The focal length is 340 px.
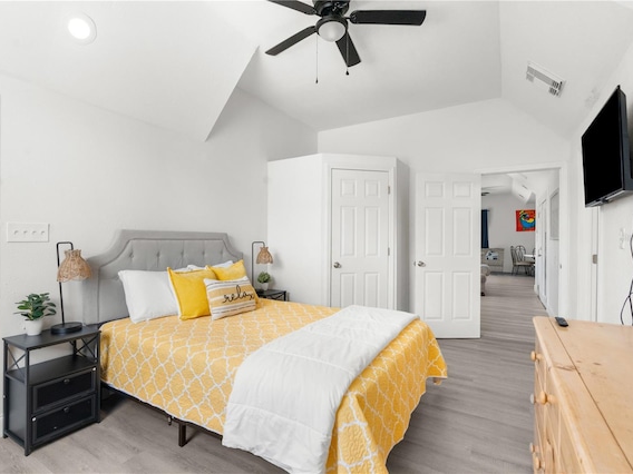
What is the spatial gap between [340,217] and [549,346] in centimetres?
291

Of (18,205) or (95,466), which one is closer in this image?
(95,466)

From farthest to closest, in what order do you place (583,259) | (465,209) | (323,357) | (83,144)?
(465,209) > (583,259) > (83,144) > (323,357)

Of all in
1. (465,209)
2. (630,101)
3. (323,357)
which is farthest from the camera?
(465,209)

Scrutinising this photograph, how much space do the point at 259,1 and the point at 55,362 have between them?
2.99 m

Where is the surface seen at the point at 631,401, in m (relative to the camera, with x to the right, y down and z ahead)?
(0.80, 0.42, 0.89)

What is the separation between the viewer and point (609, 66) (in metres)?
2.34

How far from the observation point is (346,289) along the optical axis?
13.5ft

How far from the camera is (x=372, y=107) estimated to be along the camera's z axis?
14.8 ft

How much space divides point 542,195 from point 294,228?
19.3ft

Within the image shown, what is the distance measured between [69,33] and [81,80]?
316 millimetres

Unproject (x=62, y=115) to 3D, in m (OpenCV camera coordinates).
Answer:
(-1.84, -0.89, 2.41)

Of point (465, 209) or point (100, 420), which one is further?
point (465, 209)

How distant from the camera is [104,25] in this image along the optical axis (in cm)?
226

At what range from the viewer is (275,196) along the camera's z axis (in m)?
4.34

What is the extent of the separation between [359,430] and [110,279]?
2.20m

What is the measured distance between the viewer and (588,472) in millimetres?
637

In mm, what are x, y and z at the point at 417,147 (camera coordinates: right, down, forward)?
(1388, -1240, 4774)

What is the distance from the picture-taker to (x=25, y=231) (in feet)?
7.23

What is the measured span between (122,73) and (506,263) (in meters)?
12.1

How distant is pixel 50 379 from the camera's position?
1.98m

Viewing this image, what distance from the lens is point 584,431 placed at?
0.76m

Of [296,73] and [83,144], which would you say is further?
[296,73]
